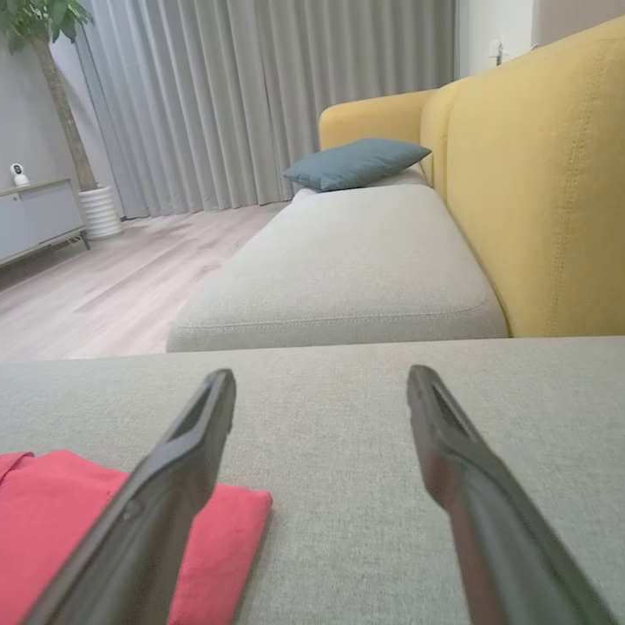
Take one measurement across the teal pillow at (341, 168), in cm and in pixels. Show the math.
Real size ≈ 50.4 cm
Edges: (297, 182), (418, 145)
Size in the image = sqrt((418 - 297)^2 + (182 - 145)^2) = 127 px
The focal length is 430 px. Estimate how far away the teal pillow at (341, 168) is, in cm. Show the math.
Depth = focal length * real size / size in the image = 430 * 50.4 / 127 = 170.6 cm
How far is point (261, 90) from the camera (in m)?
3.412
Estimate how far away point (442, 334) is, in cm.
62.6
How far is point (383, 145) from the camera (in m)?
1.733
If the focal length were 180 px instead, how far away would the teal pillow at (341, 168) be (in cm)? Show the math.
Depth = focal length * real size / size in the image = 180 * 50.4 / 127 = 71.4 cm
